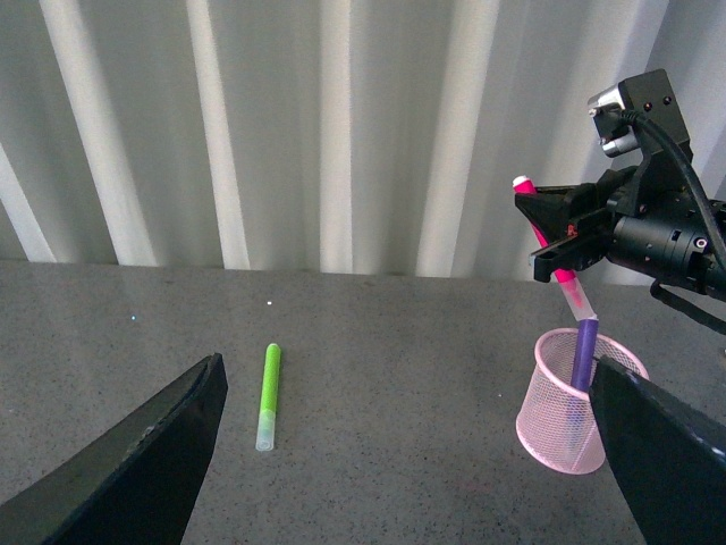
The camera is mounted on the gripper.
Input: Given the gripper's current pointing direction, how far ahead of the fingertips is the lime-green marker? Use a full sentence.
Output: In the gripper's forward direction, the gap from the tips to the lime-green marker measures 0.249 metres.
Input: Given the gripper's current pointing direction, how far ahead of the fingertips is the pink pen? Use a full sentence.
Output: In the gripper's forward direction, the gap from the tips to the pink pen measures 0.214 metres.
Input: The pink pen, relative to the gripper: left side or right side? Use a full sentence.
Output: From the hand's current position, the pink pen is to the right.
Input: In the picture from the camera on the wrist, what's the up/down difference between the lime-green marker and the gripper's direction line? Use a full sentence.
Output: In the eye-in-hand camera, the up/down gap between the gripper's aim and the lime-green marker is 0.257 metres down.
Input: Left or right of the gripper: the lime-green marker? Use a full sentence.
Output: In this image, the lime-green marker sits on the gripper's left.
